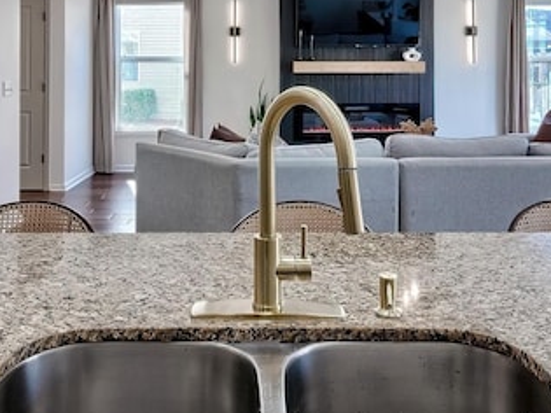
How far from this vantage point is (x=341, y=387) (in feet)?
3.01

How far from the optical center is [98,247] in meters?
1.39

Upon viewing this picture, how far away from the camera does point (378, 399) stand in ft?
3.02

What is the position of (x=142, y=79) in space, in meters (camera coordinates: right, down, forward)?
(-1.56, -1.49, 8.03)

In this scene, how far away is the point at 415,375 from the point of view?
0.91 metres

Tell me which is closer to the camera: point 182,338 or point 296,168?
point 182,338

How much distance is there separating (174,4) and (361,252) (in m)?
7.07

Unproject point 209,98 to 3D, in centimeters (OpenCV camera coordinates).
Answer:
(-77, -125, 793)

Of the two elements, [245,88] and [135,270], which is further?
[245,88]

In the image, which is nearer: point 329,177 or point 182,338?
point 182,338

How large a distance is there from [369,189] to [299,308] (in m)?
2.47

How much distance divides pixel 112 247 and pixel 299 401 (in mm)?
634

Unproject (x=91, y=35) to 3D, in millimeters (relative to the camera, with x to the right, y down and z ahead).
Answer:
(-2084, -1939, 7737)

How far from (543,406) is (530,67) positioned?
784 centimetres

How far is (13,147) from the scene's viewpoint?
5.59m

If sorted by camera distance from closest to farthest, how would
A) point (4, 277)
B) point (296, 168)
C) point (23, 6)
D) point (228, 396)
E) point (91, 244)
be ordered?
point (228, 396)
point (4, 277)
point (91, 244)
point (296, 168)
point (23, 6)

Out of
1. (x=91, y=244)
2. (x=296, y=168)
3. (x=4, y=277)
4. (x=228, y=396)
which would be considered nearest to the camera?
(x=228, y=396)

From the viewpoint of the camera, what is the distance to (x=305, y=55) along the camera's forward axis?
25.2 ft

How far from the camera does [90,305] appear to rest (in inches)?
39.9

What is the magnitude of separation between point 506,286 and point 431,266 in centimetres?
16

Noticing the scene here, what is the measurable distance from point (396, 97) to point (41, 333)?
715 centimetres

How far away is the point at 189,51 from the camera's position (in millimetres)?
7742

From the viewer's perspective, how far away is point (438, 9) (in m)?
7.74
